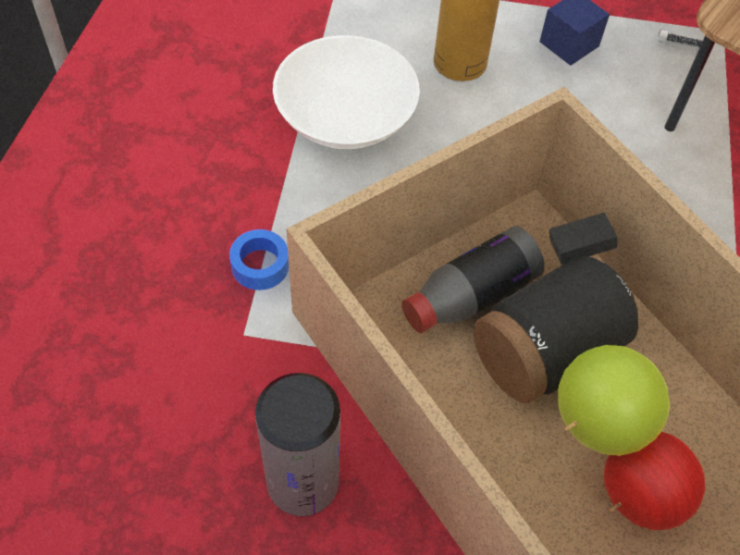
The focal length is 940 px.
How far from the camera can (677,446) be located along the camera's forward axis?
0.65 metres

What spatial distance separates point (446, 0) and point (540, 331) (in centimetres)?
33.7

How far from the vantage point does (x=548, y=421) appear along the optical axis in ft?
2.39

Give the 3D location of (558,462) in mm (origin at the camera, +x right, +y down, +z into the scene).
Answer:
(142, 139, 710)

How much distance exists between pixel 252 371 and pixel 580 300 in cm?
26.0

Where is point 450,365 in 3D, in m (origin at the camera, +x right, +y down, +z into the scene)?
(0.064, 0.070, 0.750)

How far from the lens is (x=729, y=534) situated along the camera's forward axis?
0.69m

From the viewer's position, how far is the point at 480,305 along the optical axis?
2.453 feet

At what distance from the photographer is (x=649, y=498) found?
63.8 centimetres

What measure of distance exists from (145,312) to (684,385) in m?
0.44

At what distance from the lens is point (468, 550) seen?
66.2 cm

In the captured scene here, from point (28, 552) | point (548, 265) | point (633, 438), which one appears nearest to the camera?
point (633, 438)

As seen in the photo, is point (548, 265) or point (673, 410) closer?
point (673, 410)

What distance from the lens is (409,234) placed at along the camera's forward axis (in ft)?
2.52

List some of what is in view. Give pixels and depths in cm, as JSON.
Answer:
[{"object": "bowl", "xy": [346, 91], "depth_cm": 90.2}, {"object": "jar", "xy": [554, 326], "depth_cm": 68.3}, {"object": "bolt", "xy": [677, 39], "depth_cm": 95.0}]

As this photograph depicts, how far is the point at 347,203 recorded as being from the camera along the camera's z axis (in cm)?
68.7

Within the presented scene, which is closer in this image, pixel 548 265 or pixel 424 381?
pixel 424 381

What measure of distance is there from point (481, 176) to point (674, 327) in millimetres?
200
